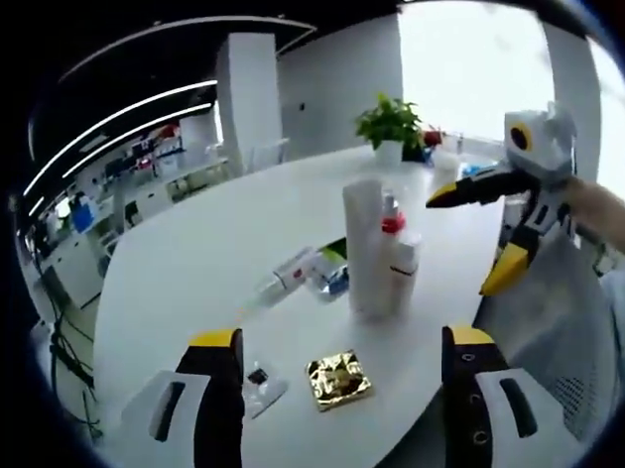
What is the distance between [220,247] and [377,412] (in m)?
0.46

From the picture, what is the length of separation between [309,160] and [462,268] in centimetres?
107.7

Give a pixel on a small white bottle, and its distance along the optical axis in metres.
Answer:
(404, 268), 0.210 metres

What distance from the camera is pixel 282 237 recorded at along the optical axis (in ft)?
1.55

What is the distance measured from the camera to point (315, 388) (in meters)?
0.19

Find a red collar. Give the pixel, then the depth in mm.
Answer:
(392, 216), 220 mm

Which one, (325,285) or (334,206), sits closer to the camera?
(325,285)

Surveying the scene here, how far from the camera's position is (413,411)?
13.9 centimetres

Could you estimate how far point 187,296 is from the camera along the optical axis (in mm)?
338

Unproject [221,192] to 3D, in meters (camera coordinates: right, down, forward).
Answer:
(-0.414, -0.186, 0.880)

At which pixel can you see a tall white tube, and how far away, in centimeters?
(364, 244), 19.2 centimeters

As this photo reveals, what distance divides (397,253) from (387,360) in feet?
0.42

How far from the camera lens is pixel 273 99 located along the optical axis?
2359 millimetres

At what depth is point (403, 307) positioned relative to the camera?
249mm

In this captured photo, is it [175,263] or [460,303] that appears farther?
[175,263]

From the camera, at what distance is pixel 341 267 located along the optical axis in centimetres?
35.2

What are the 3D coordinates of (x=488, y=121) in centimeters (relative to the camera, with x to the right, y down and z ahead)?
(161.4, -110.4, 124.3)

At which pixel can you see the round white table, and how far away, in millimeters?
(195, 265), 421 millimeters

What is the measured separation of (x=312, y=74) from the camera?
2.37m

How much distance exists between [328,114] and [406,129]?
81.61 inches

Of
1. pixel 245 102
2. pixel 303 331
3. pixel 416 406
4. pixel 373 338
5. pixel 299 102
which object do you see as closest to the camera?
pixel 416 406
